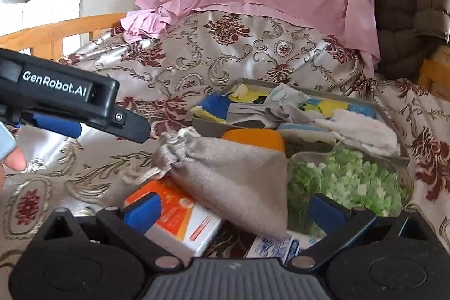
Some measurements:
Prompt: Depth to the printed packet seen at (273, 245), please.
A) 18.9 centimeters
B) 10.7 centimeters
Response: A)

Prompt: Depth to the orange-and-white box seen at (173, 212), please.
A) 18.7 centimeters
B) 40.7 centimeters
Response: A)

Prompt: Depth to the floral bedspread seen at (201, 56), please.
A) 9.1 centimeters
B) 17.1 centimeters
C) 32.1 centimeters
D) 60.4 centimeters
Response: D)

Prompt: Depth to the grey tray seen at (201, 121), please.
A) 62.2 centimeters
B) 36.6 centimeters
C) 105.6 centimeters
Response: B)

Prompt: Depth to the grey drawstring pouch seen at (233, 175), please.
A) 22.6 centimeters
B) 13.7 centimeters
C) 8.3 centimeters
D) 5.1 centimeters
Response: A)

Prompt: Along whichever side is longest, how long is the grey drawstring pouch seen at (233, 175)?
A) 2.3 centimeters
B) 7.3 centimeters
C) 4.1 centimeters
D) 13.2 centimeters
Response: D)

